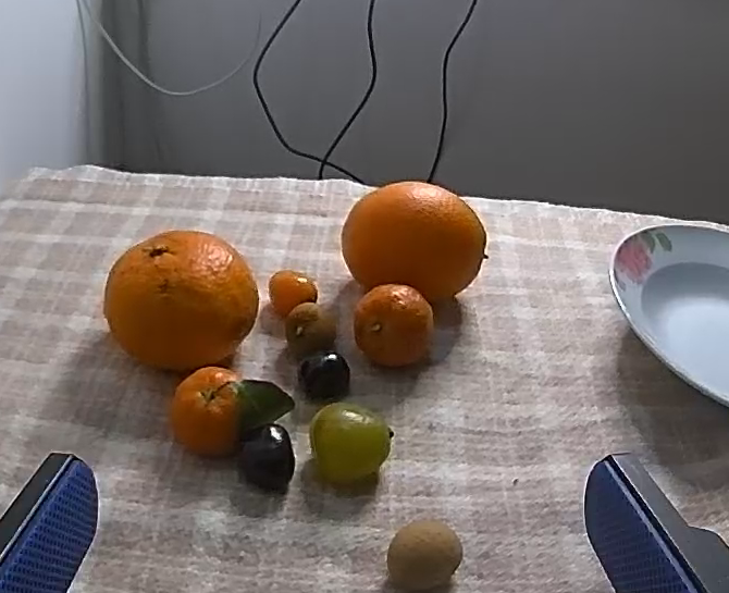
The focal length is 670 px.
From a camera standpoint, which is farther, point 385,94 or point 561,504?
point 385,94

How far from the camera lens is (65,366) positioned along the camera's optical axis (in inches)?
12.23

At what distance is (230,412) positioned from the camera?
0.267 meters

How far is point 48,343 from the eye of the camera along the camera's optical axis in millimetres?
323

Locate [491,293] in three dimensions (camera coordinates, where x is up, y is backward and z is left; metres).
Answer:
(0.002, -0.392, -0.075)

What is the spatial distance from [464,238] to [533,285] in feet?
0.243

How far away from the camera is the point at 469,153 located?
75.6 centimetres

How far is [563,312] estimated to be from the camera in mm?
381

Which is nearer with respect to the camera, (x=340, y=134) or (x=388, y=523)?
(x=388, y=523)

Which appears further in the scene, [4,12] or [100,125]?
[100,125]

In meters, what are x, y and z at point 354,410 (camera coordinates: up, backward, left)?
(-0.047, -0.276, 0.004)

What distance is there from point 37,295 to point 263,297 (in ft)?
0.435

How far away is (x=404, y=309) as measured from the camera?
0.318 meters

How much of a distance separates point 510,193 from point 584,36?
0.684 feet

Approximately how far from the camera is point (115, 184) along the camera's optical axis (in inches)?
17.82

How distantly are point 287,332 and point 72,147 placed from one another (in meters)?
0.400

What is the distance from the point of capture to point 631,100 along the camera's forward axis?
714 millimetres
